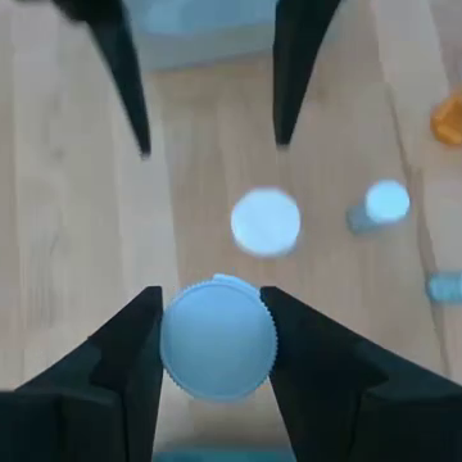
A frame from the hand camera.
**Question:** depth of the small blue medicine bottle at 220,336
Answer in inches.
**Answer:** 3.6 inches

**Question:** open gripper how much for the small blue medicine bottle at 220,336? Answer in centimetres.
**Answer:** 2.6 centimetres

